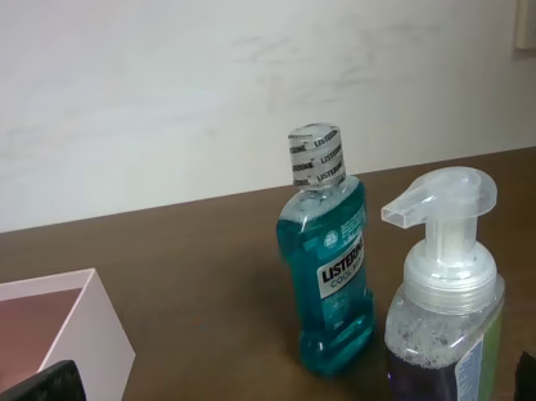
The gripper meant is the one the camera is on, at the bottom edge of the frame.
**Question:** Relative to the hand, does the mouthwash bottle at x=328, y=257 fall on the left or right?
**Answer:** Right.

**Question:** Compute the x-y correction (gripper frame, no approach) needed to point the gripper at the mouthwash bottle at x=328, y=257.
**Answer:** Right by 0.027 meters / down by 0.053 meters.

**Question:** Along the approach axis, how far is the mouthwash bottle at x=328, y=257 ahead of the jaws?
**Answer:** 0.159 meters.

